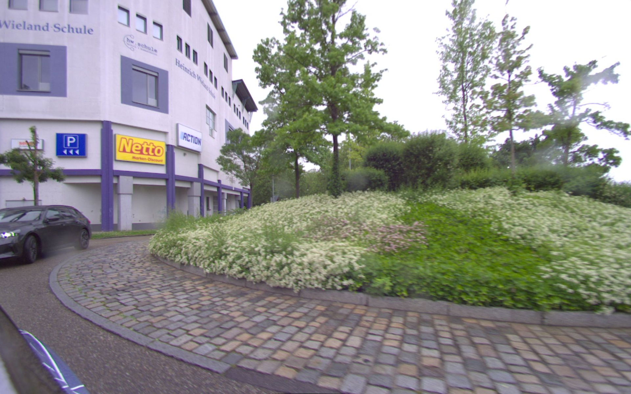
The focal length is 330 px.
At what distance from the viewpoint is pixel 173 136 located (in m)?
27.9

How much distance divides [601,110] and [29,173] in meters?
28.3

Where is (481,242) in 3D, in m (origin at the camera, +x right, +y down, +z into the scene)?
(2.77, 0.73, 5.32)

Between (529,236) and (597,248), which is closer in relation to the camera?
(597,248)

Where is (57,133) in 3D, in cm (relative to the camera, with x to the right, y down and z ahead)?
(-1784, -427, 2310)

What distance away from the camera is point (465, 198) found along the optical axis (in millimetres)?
7836

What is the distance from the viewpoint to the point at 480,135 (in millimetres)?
15758

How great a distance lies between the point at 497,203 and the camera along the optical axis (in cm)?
703

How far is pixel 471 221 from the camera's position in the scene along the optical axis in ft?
20.2

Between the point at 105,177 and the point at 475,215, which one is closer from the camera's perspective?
the point at 475,215

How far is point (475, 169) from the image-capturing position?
42.1 feet

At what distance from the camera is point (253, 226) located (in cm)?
661

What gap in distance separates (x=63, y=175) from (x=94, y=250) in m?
16.4

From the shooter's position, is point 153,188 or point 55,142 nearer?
point 55,142

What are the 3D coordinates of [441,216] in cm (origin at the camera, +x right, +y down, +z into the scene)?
(262, 41, 656)

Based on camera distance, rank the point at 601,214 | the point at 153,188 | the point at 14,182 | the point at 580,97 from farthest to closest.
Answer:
the point at 153,188, the point at 14,182, the point at 580,97, the point at 601,214

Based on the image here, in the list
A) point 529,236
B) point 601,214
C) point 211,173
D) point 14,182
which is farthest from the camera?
point 211,173

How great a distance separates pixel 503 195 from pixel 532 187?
2.09 metres

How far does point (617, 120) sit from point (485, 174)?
15.6ft

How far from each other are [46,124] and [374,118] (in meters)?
24.7

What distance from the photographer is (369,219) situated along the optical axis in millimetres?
6321

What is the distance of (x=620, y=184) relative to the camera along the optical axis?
10.1 metres

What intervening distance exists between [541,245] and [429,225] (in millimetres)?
1690
